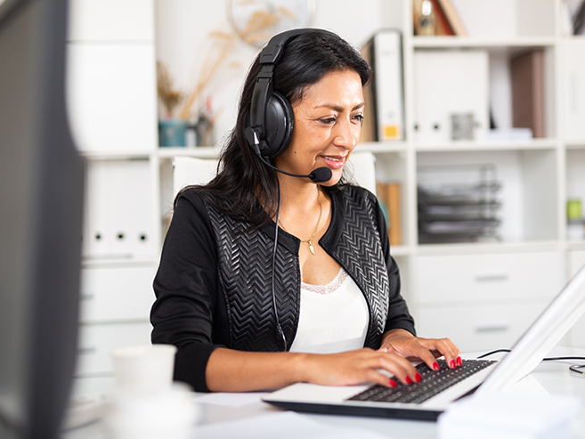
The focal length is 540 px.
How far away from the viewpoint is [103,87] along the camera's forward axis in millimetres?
2191

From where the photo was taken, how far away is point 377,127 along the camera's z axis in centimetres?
231

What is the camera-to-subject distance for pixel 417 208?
235 centimetres

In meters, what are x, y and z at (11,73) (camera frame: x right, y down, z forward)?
(-0.20, -0.10, 0.38)

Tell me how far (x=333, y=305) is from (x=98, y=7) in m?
1.68

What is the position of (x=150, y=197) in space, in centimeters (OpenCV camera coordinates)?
(-60, -9, 229)

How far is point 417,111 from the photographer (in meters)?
2.35

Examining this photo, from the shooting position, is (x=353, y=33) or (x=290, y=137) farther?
(x=353, y=33)

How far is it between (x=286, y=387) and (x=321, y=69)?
0.72 meters

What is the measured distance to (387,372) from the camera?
0.78 m

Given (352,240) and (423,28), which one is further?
(423,28)

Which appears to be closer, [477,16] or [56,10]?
[56,10]

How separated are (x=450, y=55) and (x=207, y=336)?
6.05 feet

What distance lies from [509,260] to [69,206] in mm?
2214

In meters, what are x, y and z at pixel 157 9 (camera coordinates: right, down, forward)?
(-0.60, -0.94, 2.42)

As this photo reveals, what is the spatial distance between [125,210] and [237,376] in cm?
162

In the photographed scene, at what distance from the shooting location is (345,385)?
75 cm

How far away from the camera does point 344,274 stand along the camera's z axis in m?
1.23

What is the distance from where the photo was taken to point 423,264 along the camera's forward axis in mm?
2265

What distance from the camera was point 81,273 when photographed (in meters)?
0.37

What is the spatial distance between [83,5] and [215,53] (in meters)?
2.16

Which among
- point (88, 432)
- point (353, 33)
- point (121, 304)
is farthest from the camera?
point (353, 33)

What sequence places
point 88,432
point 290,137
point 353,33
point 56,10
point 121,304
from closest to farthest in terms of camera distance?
point 56,10, point 88,432, point 290,137, point 121,304, point 353,33
